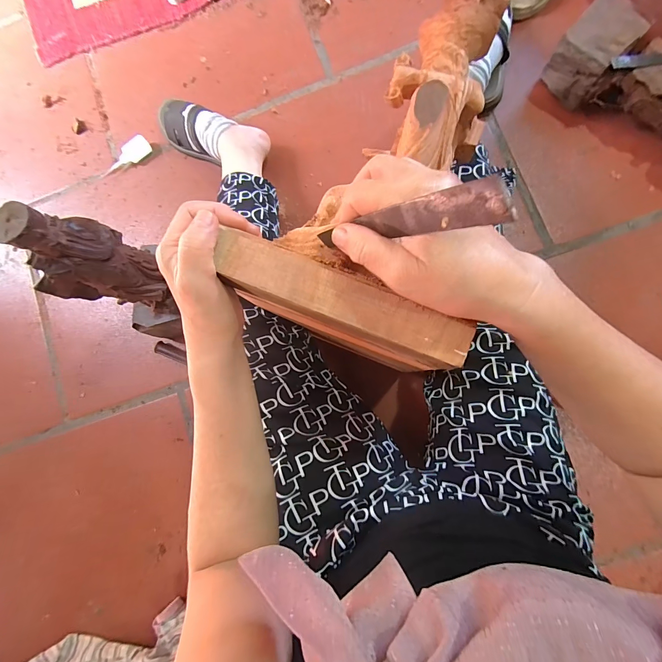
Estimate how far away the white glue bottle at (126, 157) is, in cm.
73.9
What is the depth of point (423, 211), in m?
0.181
